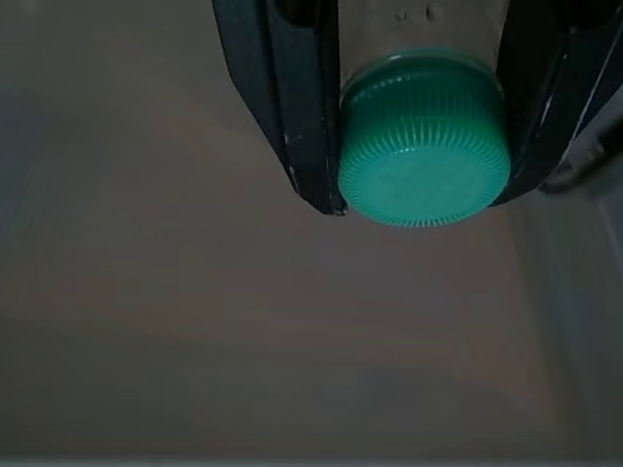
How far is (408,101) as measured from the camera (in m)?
0.08

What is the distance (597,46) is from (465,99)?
1.8 cm

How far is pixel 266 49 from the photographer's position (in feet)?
0.23

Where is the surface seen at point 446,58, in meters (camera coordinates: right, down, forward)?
(0.020, -0.025, 0.081)

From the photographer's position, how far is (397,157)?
8.1 cm

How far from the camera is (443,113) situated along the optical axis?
0.08 m

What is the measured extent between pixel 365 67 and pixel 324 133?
0.48 inches

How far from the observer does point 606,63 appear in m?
0.07

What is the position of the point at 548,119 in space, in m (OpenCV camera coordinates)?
(0.033, -0.016, 0.077)

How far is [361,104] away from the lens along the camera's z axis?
0.08 m

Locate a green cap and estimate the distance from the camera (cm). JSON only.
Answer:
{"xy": [423, 141], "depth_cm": 7.8}

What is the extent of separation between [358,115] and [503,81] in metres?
0.02

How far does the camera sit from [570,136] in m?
0.08

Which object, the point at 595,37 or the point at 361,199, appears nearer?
the point at 595,37

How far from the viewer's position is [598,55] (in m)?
0.07

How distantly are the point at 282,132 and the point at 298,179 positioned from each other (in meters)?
0.01
